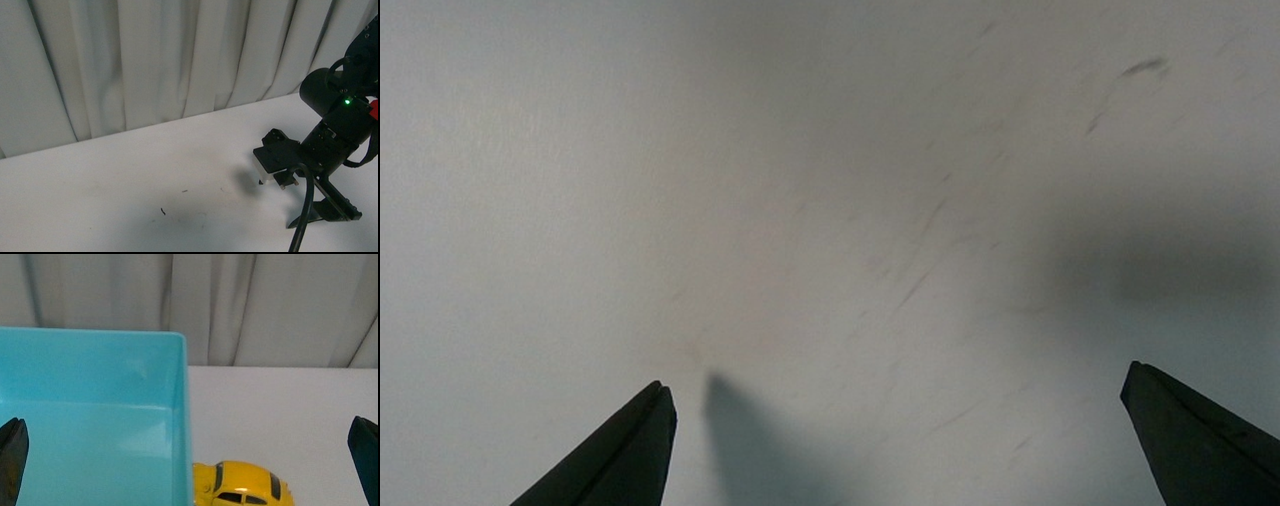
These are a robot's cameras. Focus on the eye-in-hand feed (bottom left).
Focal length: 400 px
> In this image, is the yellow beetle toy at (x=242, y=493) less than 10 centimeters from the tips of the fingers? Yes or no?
no
